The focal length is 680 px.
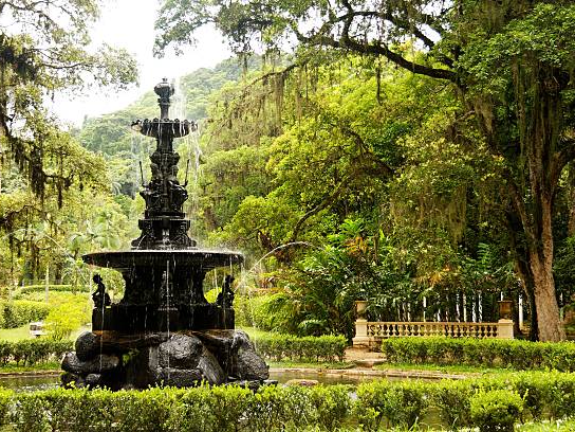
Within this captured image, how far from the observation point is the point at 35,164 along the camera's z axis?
18.1 m

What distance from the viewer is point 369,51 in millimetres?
17108

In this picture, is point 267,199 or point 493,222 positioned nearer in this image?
point 493,222

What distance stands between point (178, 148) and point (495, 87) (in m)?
31.8

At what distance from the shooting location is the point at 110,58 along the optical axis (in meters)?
19.1

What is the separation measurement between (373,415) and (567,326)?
22975mm

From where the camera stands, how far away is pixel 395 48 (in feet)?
59.1

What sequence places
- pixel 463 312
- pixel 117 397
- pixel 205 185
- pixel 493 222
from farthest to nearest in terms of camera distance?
pixel 205 185 > pixel 463 312 > pixel 493 222 > pixel 117 397

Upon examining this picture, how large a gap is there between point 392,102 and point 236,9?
299 inches

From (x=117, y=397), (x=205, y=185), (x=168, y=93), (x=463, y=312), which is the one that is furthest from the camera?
(x=205, y=185)

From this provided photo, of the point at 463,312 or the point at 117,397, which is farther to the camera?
the point at 463,312

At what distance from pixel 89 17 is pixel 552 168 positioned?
12.6 meters

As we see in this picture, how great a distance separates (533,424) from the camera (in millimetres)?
7589

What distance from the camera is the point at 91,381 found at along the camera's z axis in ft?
33.1

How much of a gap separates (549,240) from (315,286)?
8652mm

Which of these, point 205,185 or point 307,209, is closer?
point 307,209

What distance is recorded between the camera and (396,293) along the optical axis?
75.3 ft

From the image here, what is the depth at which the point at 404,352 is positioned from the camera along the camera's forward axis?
18.6 metres

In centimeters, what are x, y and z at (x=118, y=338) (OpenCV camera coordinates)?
(-268, 194, 1069)

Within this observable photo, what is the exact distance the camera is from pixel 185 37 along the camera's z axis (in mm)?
17979

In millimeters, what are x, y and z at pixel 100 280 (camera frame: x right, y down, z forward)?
(-3172, 1087, 11438)

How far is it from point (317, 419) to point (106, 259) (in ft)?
16.1

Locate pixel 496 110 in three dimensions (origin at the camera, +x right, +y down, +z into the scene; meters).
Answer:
(5.77, -2.91, 18.81)
